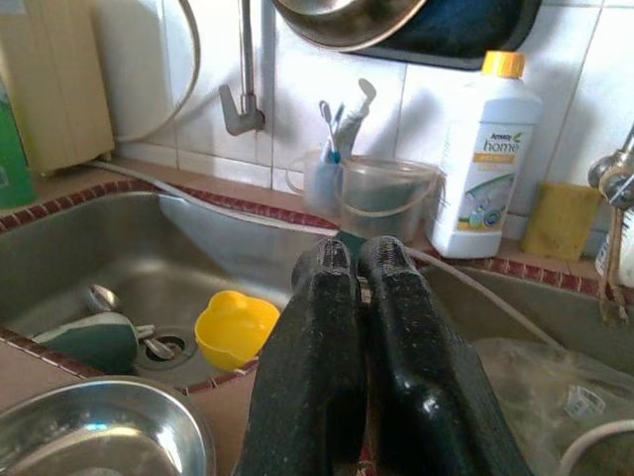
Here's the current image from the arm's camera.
Q1. Tell which is farther away: the surface at <223, 234> or the surface at <347, 37>.
A1. surface at <223, 234>

Q2. Tell me how far into the scene the surface at <169, 123> sits, measured from the camera. In metres, please. Roughly is fine.
A2. 0.67

Q3. Judging from the image, how far is the surface at <103, 51> from the surface at <593, 121>? In metres, please. Roughly is fine.
A3. 0.72

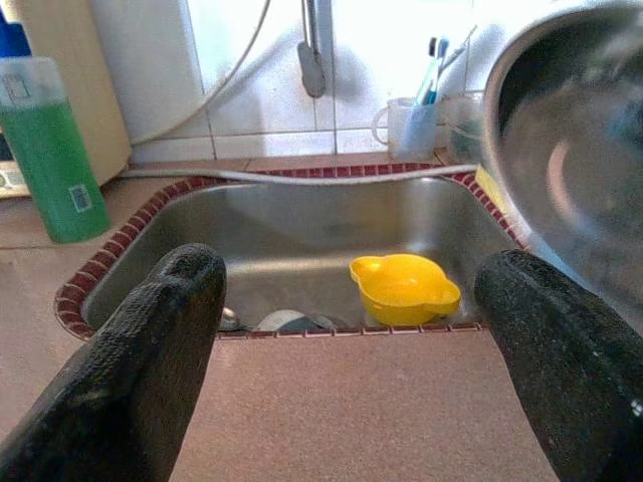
Q4. Tell which is farther away: the surface at <468, 242> or the surface at <401, 243>.
A4. surface at <401, 243>

Q5. Tell me how far into the scene the surface at <528, 82> sits, measured from the camera. In metres, please. Roughly is fine.
A5. 0.17

Q6. Judging from the image, how far is the surface at <387, 335> from the surface at <528, 82>? In metres, please. Roughly is fine.
A6. 0.17

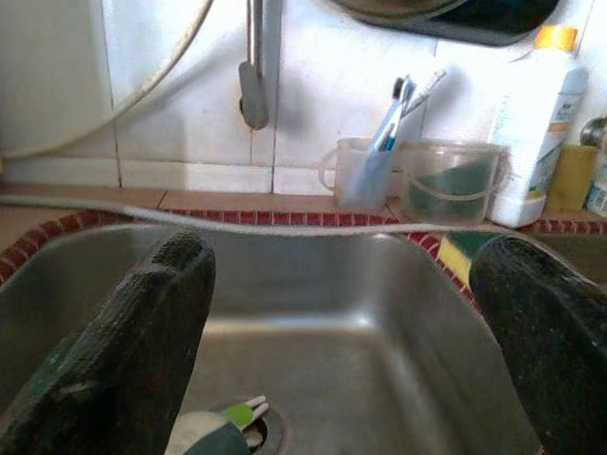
Q7. Tell which is farther away: the surface at <452, 236> or the surface at <312, 193>.
A7. surface at <312, 193>

Q8. Tell me how far into the scene the surface at <181, 78> sits, measured from the camera. In metres, please. Roughly is fine.
A8. 0.47

Q9. Judging from the image, how far is the surface at <606, 8> from the surface at <452, 236>? In metres, please. Roughly is fine.
A9. 0.38

